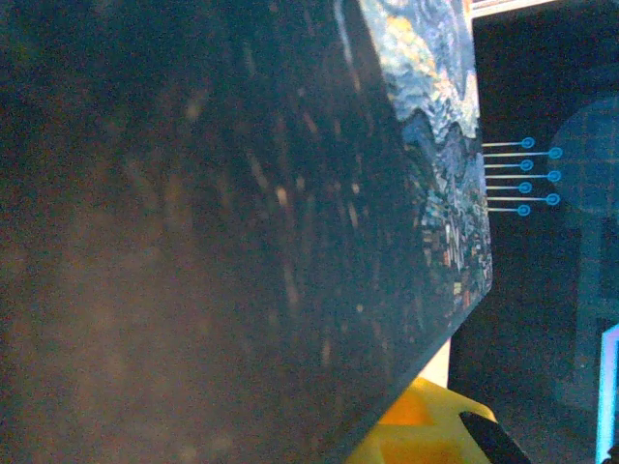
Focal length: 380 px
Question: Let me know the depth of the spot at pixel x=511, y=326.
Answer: 23.5 in

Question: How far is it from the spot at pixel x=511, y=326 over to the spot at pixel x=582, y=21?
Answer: 19.4 in

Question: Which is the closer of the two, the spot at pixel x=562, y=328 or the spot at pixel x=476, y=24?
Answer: The spot at pixel x=562, y=328

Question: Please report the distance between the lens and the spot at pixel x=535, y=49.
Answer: 24.2 in

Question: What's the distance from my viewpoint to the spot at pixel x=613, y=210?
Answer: 21.4 in

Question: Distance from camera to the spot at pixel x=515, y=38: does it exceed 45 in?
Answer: No

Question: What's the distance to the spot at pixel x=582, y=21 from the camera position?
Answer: 23.0 in

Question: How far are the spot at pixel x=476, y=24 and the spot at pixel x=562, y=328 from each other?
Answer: 21.0 in

